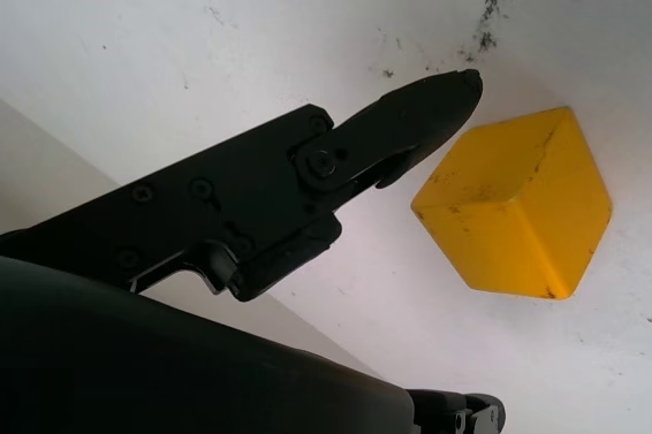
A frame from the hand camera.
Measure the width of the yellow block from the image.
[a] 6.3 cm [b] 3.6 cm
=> [a] 6.3 cm
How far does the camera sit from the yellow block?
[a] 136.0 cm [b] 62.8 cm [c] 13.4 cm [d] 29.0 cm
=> [c] 13.4 cm
